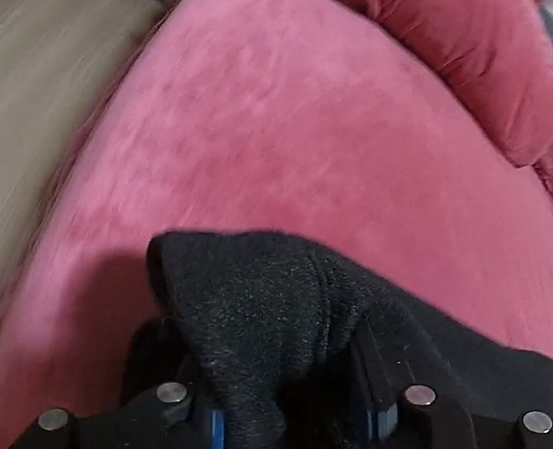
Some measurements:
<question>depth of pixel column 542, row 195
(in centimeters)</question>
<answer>approx. 105.6 cm</answer>
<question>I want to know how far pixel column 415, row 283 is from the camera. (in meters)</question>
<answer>approx. 0.381 m</answer>
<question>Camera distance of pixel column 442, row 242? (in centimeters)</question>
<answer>approx. 45.3 cm</answer>
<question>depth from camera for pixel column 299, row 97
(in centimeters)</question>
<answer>approx. 41.8 cm</answer>
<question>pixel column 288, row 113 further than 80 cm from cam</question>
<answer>no</answer>
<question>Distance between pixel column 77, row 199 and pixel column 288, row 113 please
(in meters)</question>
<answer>approx. 0.229 m</answer>
